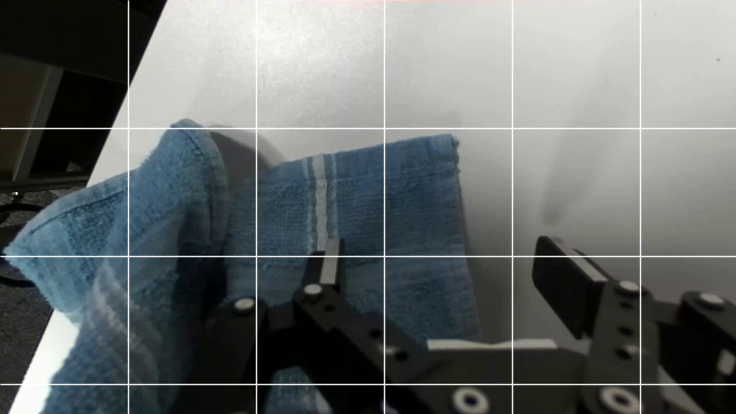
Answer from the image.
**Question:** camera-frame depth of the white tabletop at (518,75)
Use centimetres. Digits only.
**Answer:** 16.3

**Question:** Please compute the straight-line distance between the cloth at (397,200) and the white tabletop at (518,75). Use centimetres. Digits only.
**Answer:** 7.2

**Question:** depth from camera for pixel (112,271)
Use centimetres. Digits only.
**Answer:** 12.3

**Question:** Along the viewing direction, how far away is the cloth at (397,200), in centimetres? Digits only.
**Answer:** 17.4

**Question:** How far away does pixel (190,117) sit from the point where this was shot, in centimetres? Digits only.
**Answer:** 18.6

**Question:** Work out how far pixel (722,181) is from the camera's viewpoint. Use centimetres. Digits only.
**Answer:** 15.7

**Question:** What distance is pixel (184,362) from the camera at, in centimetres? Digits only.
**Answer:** 14.4

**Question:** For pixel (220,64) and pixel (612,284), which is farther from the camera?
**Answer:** pixel (220,64)

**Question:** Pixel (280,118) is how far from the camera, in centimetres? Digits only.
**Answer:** 18.0

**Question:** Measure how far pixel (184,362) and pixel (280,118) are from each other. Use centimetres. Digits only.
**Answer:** 10.8

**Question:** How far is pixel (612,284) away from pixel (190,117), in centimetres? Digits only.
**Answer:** 18.3

